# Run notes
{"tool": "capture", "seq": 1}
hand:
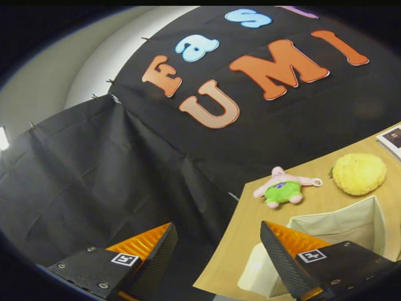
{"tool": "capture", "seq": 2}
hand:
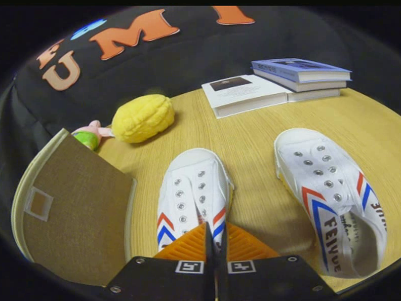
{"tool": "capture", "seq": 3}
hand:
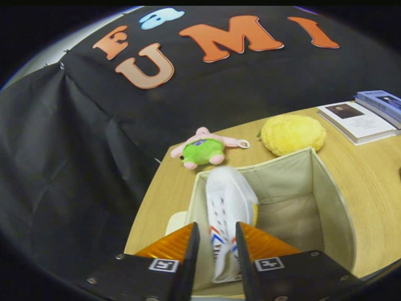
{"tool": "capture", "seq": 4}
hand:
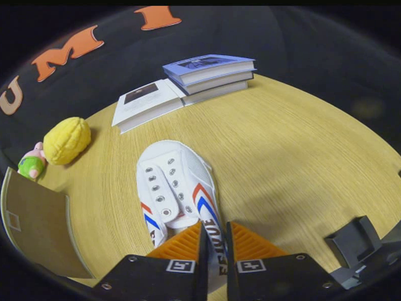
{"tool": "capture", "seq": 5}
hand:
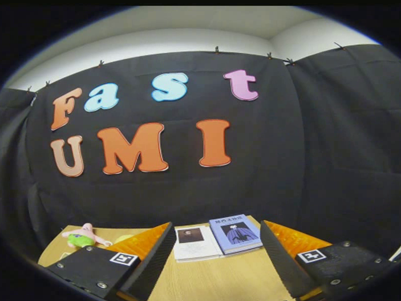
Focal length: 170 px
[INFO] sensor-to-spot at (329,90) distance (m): 0.70
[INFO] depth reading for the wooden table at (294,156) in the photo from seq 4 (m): 0.19
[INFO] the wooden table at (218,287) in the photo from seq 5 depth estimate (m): 0.34
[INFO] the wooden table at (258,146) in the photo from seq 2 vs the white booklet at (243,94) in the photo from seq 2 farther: white booklet
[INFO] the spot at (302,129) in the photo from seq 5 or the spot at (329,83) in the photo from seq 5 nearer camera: spot at (329,83) in the photo from seq 5
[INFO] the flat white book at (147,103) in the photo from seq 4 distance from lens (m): 0.37
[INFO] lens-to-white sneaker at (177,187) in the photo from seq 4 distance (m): 0.16
